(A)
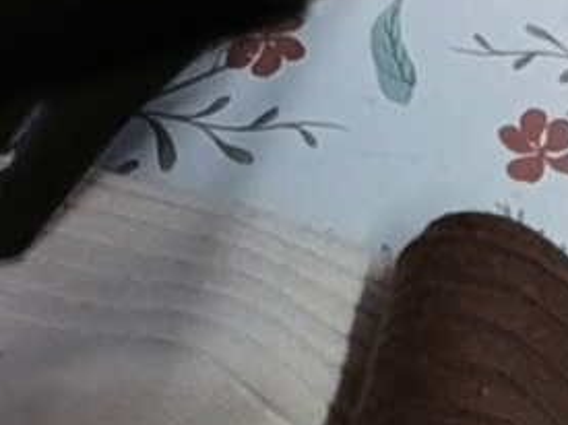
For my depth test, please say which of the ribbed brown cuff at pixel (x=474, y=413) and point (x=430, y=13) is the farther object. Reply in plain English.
Looks like point (x=430, y=13).
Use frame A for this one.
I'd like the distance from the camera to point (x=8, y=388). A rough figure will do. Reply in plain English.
0.12 metres.
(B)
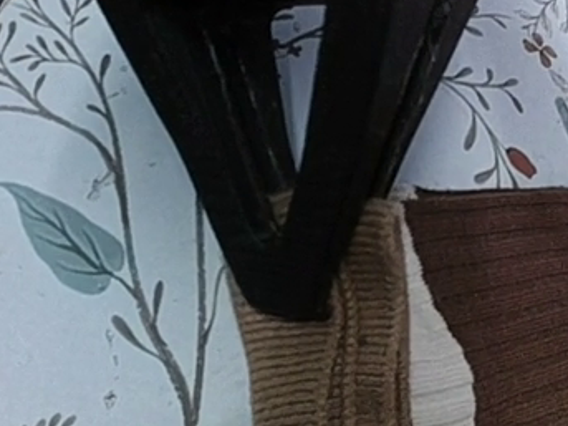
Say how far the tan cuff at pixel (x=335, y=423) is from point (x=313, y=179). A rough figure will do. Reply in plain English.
It's about 0.04 metres.
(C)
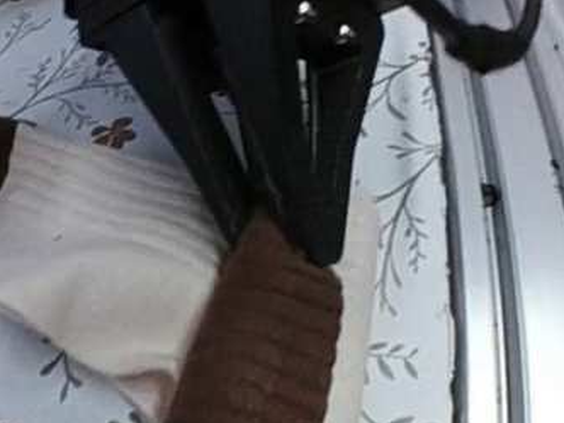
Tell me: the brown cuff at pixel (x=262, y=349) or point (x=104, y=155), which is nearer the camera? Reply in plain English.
The nearer one is the brown cuff at pixel (x=262, y=349).
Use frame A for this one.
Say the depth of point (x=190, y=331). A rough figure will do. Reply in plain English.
The depth is 0.12 metres.
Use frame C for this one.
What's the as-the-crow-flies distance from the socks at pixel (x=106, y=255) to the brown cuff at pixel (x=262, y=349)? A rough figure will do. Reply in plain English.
About 0.06 metres, straight-line.
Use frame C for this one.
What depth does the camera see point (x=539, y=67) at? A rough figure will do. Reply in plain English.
Roughly 0.23 metres.
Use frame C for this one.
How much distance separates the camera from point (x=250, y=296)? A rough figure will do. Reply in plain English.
It's 0.13 metres away.
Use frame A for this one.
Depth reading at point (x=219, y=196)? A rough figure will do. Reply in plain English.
Looks like 0.14 metres.
